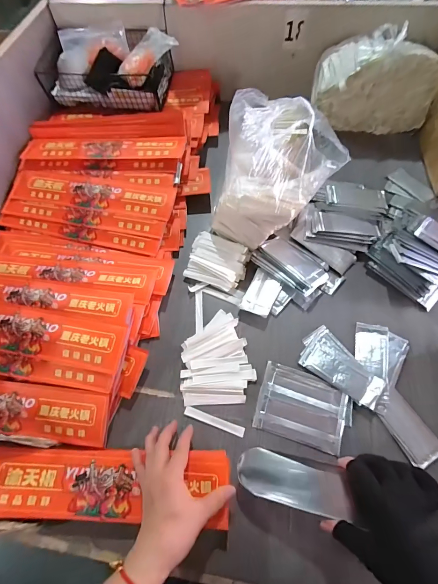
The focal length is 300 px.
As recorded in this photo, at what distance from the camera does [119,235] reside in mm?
576

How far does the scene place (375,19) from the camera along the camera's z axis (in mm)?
623

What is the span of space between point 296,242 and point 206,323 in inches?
9.06

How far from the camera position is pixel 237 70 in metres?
0.738

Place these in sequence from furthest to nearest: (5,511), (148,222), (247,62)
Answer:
(247,62) → (148,222) → (5,511)

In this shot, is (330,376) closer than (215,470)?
No

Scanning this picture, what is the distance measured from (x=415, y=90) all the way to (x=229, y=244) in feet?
1.721

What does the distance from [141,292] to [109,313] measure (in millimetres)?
65

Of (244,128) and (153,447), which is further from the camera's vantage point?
(244,128)

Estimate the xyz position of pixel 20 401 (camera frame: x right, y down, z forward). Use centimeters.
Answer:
(-29.1, 16.0, 44.3)

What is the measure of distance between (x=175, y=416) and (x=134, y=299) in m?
0.193

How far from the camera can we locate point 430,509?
30.5cm

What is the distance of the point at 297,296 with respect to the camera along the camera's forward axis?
53.3 cm

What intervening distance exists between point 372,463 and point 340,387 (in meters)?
0.127

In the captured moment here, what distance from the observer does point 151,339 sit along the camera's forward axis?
513 millimetres

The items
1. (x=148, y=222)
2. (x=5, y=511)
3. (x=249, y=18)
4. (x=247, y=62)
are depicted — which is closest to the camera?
(x=5, y=511)

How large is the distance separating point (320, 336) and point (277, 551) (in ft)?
0.960

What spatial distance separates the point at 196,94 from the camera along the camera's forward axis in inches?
28.04

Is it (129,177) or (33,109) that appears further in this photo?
(33,109)

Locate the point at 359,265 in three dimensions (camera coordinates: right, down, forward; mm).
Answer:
(258, -49, 556)

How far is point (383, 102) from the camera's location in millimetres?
669

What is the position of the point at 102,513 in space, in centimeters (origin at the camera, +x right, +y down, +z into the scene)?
(-14.8, 28.0, 38.3)

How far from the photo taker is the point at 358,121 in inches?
27.82
